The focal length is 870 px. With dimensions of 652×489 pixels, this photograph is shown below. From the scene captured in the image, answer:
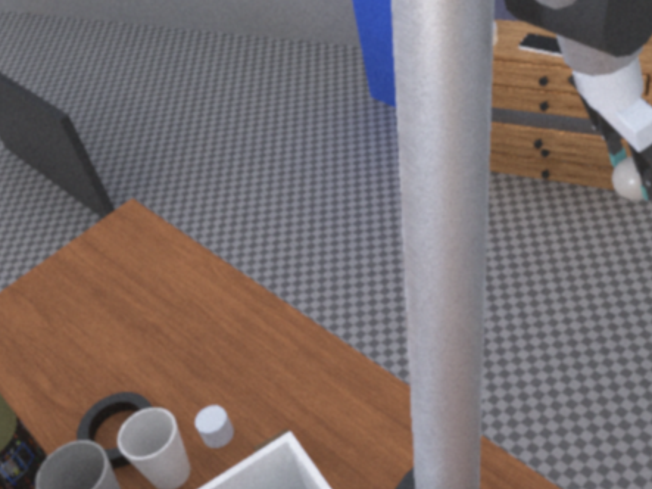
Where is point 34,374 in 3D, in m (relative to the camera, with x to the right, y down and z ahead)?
(-0.436, 0.195, 1.322)

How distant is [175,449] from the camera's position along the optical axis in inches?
42.84

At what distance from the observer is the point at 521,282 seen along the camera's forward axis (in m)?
2.45

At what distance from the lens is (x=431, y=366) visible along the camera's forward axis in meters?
0.73

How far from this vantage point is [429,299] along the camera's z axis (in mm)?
686

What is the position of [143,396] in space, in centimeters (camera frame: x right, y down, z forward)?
(-25.3, 21.1, 122.0)

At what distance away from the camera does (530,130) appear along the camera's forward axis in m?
2.51

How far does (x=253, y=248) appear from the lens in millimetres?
2759

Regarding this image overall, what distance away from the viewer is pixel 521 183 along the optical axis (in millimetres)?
2733

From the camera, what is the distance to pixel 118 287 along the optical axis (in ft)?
4.66

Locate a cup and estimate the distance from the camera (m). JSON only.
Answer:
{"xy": [75, 480], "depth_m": 1.111}

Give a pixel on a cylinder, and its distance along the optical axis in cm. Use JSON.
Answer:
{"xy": [214, 426], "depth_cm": 114.5}
